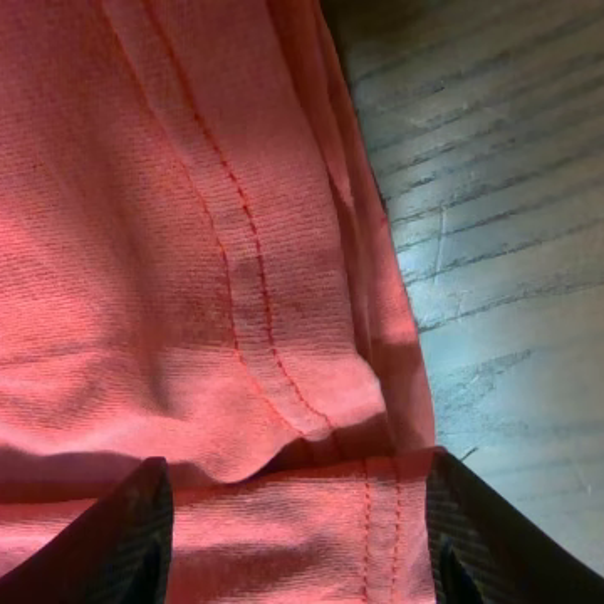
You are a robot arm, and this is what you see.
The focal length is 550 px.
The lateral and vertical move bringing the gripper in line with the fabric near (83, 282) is 0.04 m to the left and 0.03 m up.
